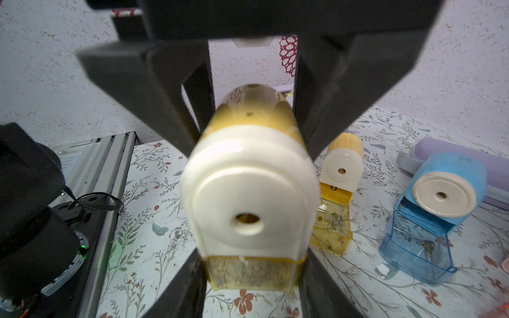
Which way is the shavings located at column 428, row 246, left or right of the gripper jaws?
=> Hmm, right.
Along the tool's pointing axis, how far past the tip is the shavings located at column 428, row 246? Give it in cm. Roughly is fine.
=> 8 cm forward.
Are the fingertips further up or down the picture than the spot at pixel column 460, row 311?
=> The fingertips are further up in the picture.
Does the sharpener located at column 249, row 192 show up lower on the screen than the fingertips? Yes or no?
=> No.
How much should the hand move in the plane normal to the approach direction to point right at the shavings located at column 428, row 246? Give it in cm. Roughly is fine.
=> It's 21 cm right and 10 cm down in the gripper's frame.
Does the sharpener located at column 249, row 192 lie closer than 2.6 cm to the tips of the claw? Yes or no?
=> No.
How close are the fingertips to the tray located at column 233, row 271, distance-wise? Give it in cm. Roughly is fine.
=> Close to 2 cm.
